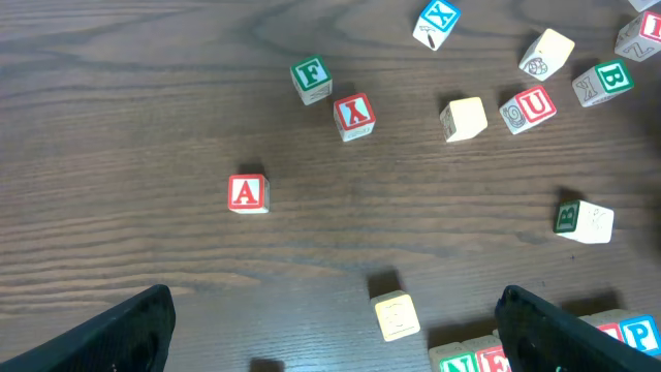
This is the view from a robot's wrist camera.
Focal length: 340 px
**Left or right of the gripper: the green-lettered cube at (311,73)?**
left

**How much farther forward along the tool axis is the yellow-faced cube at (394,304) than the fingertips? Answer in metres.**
0.132

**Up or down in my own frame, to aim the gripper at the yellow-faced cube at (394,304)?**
down

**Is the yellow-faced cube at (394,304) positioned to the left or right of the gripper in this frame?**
right

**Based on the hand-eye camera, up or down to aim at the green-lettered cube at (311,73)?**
up

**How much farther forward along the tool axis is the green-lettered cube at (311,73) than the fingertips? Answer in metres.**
0.255

